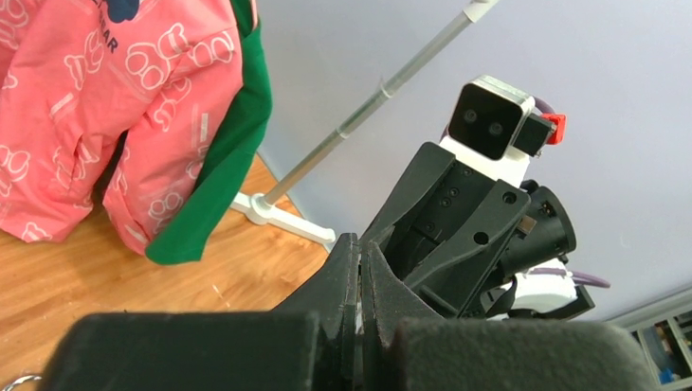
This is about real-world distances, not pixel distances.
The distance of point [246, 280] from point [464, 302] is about 543 mm.
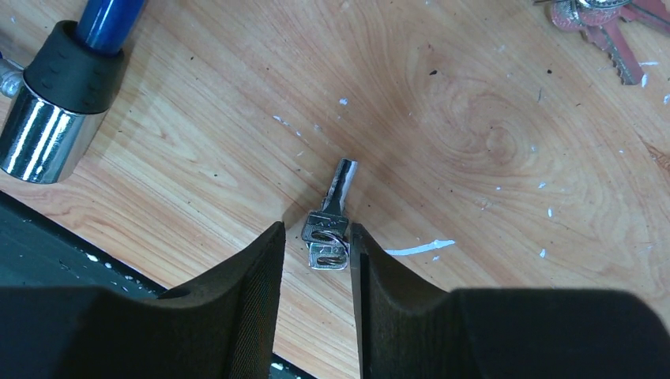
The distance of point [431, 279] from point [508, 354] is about 137 mm.
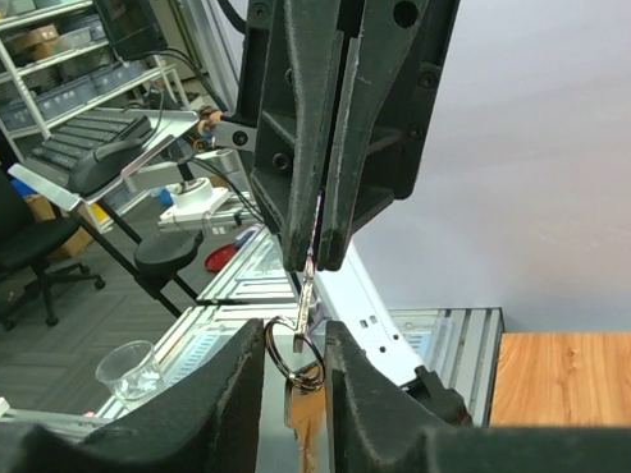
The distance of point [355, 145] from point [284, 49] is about 64 mm.
